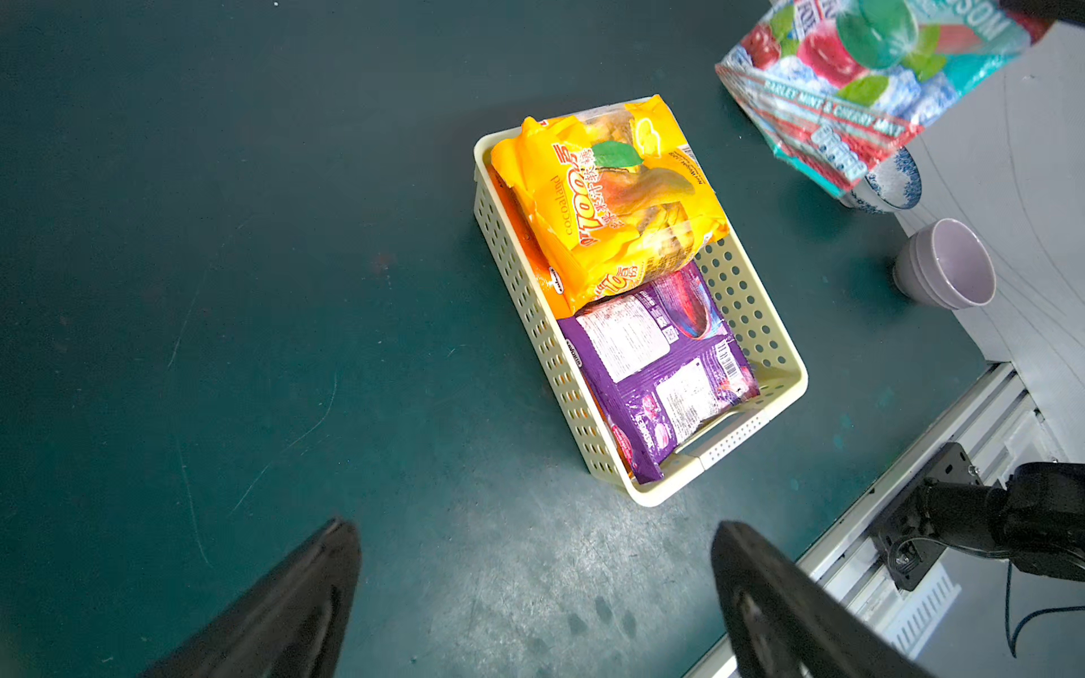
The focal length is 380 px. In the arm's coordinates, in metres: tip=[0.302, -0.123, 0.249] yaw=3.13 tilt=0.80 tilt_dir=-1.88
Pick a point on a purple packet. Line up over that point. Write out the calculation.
Purple packet: pixel (657, 351)
Going straight down, the gripper lands at: (454, 476)
Error right in the image: about 0.149 m
Error up in the image: about 0.090 m
Image right, in the arm's axes = (cos(yaw), sin(yaw)) = (cos(3.13), sin(3.13)) = (-1.000, 0.012)
Image up, in the arm's axes = (-sin(yaw), cos(yaw)) = (-0.012, -1.000)
Move = error right * image right + error up * image up = 0.149 * (-1.000, 0.012) + 0.090 * (-0.012, -1.000) = (-0.150, -0.088) m
Target = tip + move = (0.302, -0.123) + (-0.150, -0.088) = (0.152, -0.211) m
Distance to move = sqrt((-0.150)^2 + (-0.088)^2) = 0.174 m
Lined up before moving (within 0.02 m)? 0.174 >= 0.02, so no
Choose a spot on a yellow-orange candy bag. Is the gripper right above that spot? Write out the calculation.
Yellow-orange candy bag: pixel (604, 175)
Going straight down, the gripper lands at: (454, 476)
Error right in the image: about 0.090 m
Error up in the image: about 0.205 m
Image right, in the arm's axes = (cos(yaw), sin(yaw)) = (cos(3.13), sin(3.13)) = (-1.000, 0.012)
Image up, in the arm's axes = (-sin(yaw), cos(yaw)) = (-0.012, -1.000)
Move = error right * image right + error up * image up = 0.090 * (-1.000, 0.012) + 0.205 * (-0.012, -1.000) = (-0.092, -0.204) m
Target = tip + move = (0.302, -0.123) + (-0.092, -0.204) = (0.210, -0.327) m
Distance to move = sqrt((-0.092)^2 + (-0.204)^2) = 0.224 m
Lined up (within 0.02 m)? 0.224 >= 0.02, so no
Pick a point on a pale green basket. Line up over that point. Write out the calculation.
Pale green basket: pixel (729, 272)
Going straight down, the gripper lands at: (454, 476)
Error right in the image: about 0.247 m
Error up in the image: about 0.173 m
Image right, in the arm's axes = (cos(yaw), sin(yaw)) = (cos(3.13), sin(3.13)) = (-1.000, 0.012)
Image up, in the arm's axes = (-sin(yaw), cos(yaw)) = (-0.012, -1.000)
Move = error right * image right + error up * image up = 0.247 * (-1.000, 0.012) + 0.173 * (-0.012, -1.000) = (-0.249, -0.170) m
Target = tip + move = (0.302, -0.123) + (-0.249, -0.170) = (0.053, -0.293) m
Distance to move = sqrt((-0.249)^2 + (-0.170)^2) = 0.301 m
Lined up before moving (within 0.02 m)? 0.301 >= 0.02, so no
